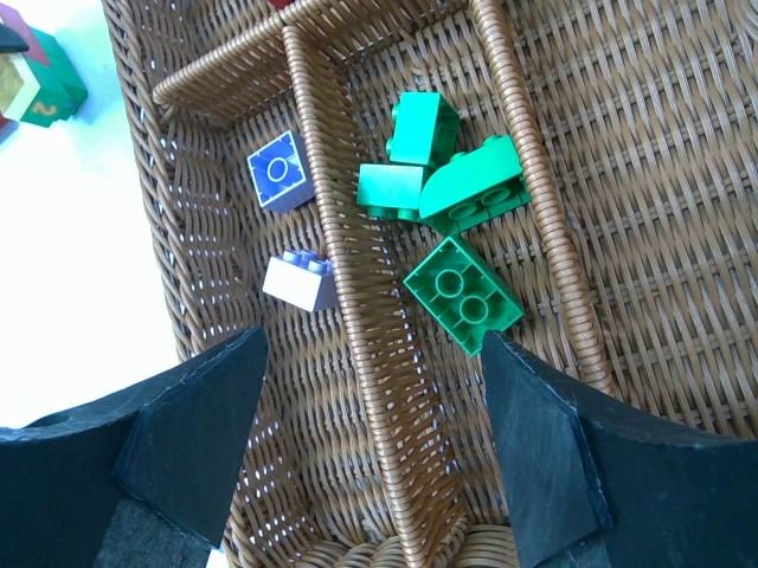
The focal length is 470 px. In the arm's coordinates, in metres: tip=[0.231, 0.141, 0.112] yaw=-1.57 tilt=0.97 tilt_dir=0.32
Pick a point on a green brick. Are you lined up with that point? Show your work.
Green brick: pixel (454, 283)
Where the gripper would land if lowered vertically: (444, 324)
Gap right in the image ≈ 0.004 m
Gap up in the image ≈ 0.019 m
Image right, in the arm's axes = (cos(yaw), sin(yaw)) = (cos(-1.57), sin(-1.57)) = (0.001, -1.000)
Image up, in the arm's axes = (-sin(yaw), cos(yaw)) = (1.000, 0.001)
Move = gap right × image right + gap up × image up = 0.004 × (0.001, -1.000) + 0.019 × (1.000, 0.001) = (0.019, -0.004) m
Goal = tip + move = (0.231, 0.141) + (0.019, -0.004) = (0.250, 0.137) m
Distance to move = √(0.019² + (-0.004)²) = 0.019 m
Lined up (within 0.02 m)? 0.019 < 0.02, so yes
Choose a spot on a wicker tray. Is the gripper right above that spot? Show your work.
Wicker tray: pixel (656, 233)
Where the gripper would land if lowered vertically: (444, 324)
Gap right in the image ≈ 0.088 m
Gap up in the image ≈ 0.040 m
Image right, in the arm's axes = (cos(yaw), sin(yaw)) = (cos(-1.57), sin(-1.57)) = (0.001, -1.000)
Image up, in the arm's axes = (-sin(yaw), cos(yaw)) = (1.000, 0.001)
Move = gap right × image right + gap up × image up = 0.088 × (0.001, -1.000) + 0.040 × (1.000, 0.001) = (0.040, -0.088) m
Goal = tip + move = (0.231, 0.141) + (0.040, -0.088) = (0.271, 0.053) m
Distance to move = √(0.040² + (-0.088)²) = 0.097 m
Lined up (within 0.02 m)? 0.097 ≥ 0.02, so no
